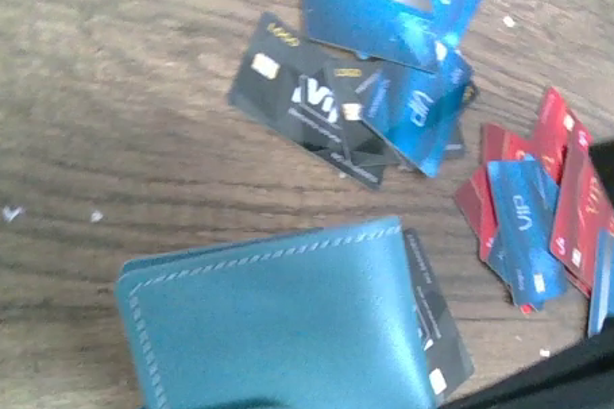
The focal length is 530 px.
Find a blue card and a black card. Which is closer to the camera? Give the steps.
Blue card: at (539, 280), depth ≈ 31.8 cm
Black card: at (448, 359), depth ≈ 27.3 cm
Compare the depths: 27.3 < 31.8
Closer to the camera: black card
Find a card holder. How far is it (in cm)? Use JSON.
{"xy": [281, 363], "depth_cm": 13.9}
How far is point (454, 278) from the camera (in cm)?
28.3
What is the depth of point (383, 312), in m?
0.14
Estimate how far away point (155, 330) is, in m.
0.14
